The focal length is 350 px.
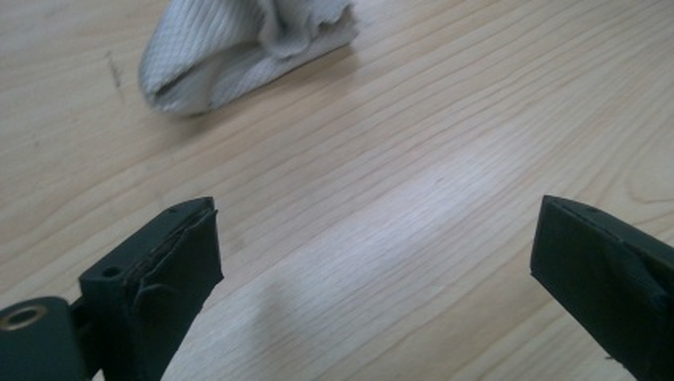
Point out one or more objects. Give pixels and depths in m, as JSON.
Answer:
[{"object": "wad", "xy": [247, 48], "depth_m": 0.165}]

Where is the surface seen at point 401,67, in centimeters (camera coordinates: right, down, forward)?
(3.3, -6.3, 17.6)

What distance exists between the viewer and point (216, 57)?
15.3 cm

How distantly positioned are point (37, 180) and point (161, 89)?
0.234 ft

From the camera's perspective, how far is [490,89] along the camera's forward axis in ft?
0.549

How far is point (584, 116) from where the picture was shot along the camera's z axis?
0.158m

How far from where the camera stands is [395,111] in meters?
0.163

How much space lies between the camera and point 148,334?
6.2cm

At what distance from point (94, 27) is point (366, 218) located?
195 mm

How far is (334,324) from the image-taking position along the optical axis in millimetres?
121

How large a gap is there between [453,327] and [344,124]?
96 millimetres

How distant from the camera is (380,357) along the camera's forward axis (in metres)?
0.116

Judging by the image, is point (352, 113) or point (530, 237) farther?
point (352, 113)

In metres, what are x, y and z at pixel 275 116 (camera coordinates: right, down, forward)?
(-0.029, -0.035, 0.164)

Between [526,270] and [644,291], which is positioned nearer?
[644,291]

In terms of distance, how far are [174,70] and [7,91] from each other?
4.39 inches

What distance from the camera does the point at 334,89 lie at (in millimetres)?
170

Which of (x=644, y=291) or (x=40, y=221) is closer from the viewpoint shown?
(x=644, y=291)
